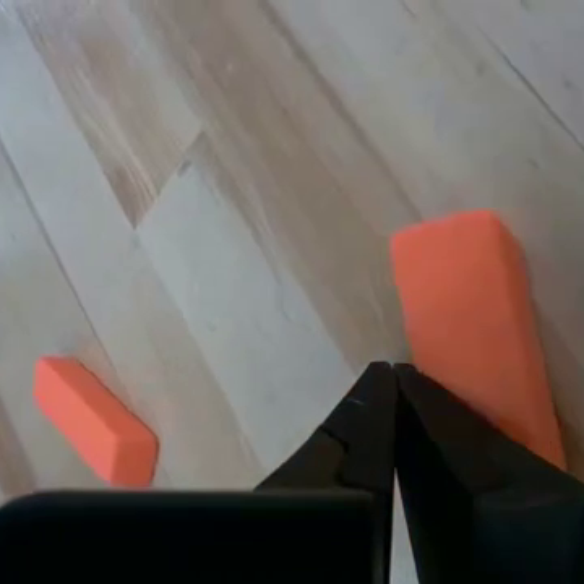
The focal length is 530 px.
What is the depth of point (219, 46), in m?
0.134
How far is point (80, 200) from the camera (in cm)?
18.0
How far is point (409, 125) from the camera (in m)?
0.108
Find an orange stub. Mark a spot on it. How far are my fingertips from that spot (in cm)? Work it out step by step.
Where the fingertips would meet: pixel (395, 383), depth ≈ 10.9 cm
Orange stub: pixel (461, 270), depth ≈ 9.7 cm
Ahead = object depth - fingertip depth = 9.7 - 10.9 = -1.2 cm
Right of the fingertips ≈ 1.1 cm
Down from the fingertips ≈ -2.3 cm
Distance = √(ahead² + right² + down²) = √((-1.2)² + 1.1² + (-2.3)²) = 2.8 cm
